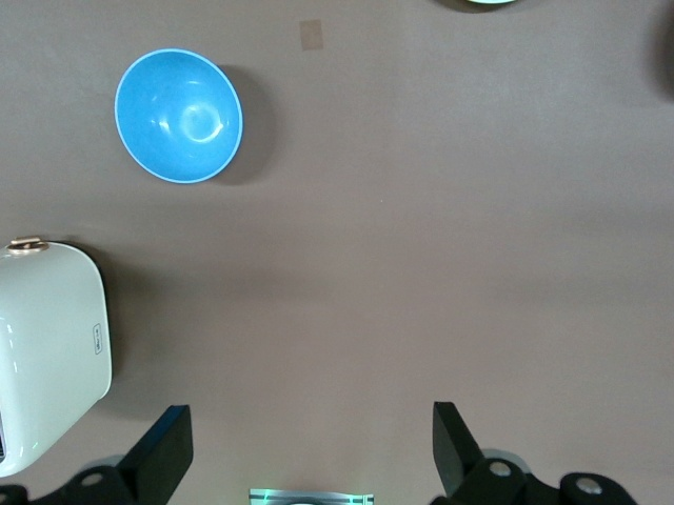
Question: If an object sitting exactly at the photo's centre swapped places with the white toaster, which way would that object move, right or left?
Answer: Left

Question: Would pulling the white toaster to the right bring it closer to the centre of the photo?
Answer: Yes

